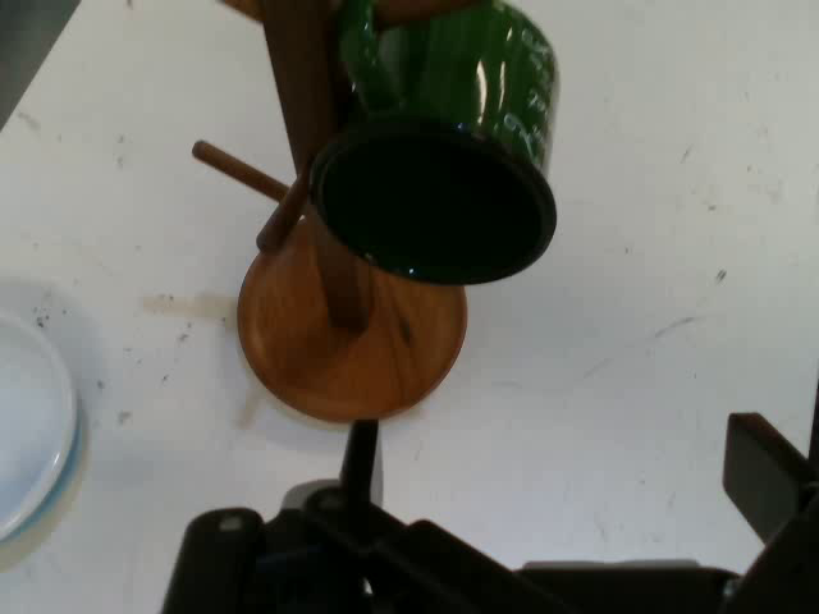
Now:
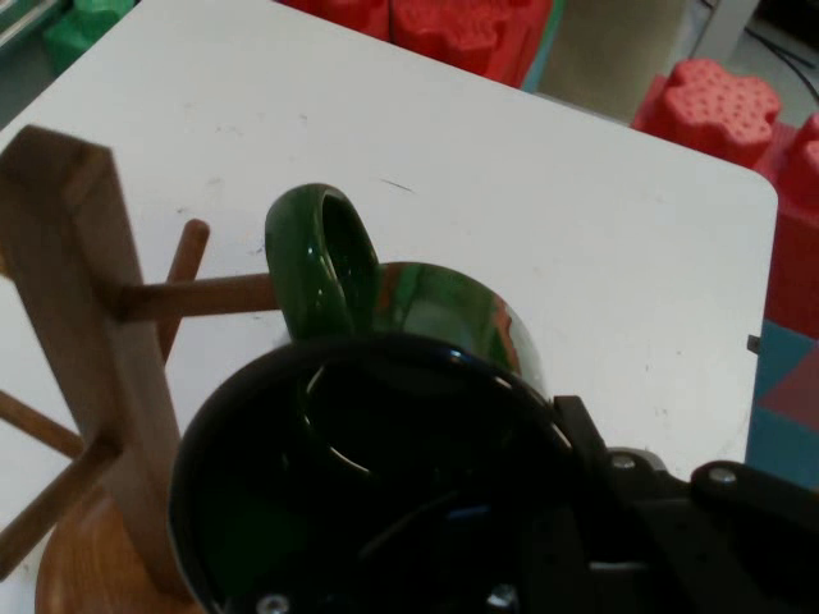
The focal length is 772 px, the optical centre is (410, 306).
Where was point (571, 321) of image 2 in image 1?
[669, 60]
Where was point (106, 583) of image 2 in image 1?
[293, 320]
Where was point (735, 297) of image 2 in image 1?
out of view
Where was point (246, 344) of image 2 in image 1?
hidden
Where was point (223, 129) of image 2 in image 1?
out of view
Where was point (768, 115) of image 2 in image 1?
out of view
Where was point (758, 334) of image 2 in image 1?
out of view
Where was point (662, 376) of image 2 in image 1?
[761, 101]
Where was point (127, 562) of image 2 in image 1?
[306, 303]
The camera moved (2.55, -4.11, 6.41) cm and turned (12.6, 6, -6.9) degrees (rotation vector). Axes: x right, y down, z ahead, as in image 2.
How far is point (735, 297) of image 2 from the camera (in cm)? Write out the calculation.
In image 1: out of view, so can't triangulate
Depth ≈ 59.9 cm
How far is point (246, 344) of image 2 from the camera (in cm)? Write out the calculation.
In image 1: hidden, so can't triangulate
Depth ≈ 51.9 cm
